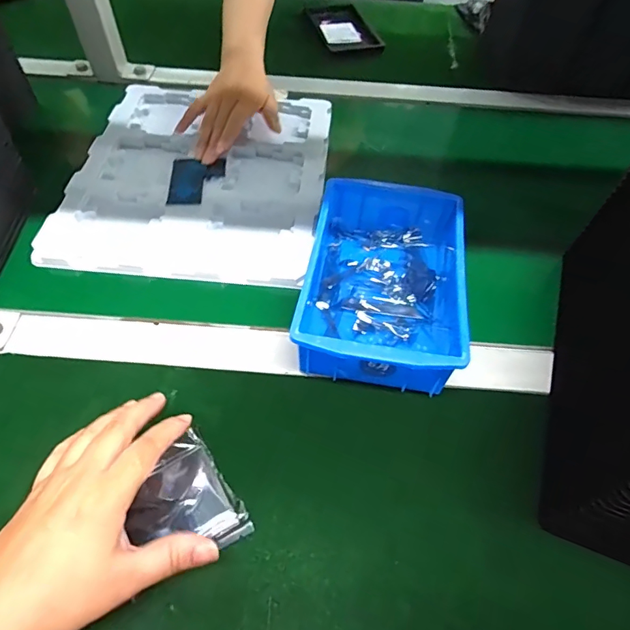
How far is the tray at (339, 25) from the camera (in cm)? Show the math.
Edges: (304, 10), (384, 47)
Actual span ≈ 14.9 cm
Apparent span = √((384 - 304)² + (47 - 10)²) = 88 px
Focal length ≈ 450 px
Depth = focal length × actual span / apparent span = 450 × 14.9 / 88 = 76.2 cm
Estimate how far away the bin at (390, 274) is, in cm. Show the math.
Edges: (381, 181), (381, 386)
Actual span ≈ 18.5 cm
Apparent span = 386 - 181 = 205 px
Depth = focal length × actual span / apparent span = 450 × 18.5 / 205 = 40.6 cm
